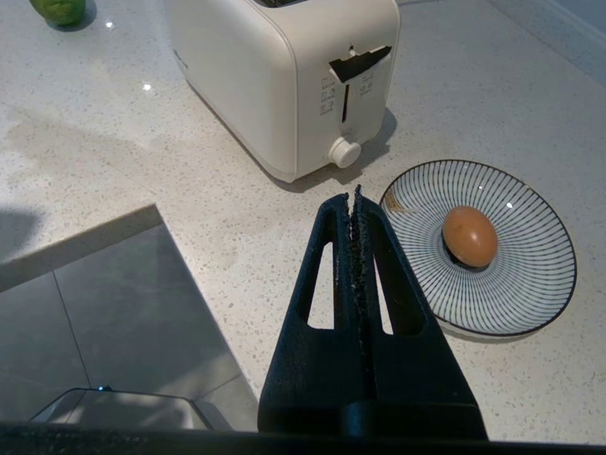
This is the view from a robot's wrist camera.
What distance separates the egg at pixel (470, 236) from the camera in cm? Leave out the unit. -> 35.6
So which is further, the surface at (416, 135) or the surface at (508, 256)? -> surface at (416, 135)
Distance from the surface at (498, 346) to the egg at pixel (470, 236) in cm? Leave out the unit. -> 9.7
What's the range from the camera to the surface at (498, 346) in cm? Leave out the unit. -> 34.3
Is the surface at (512, 163) nearer the camera than the surface at (184, 235) is? Yes or no? -> no
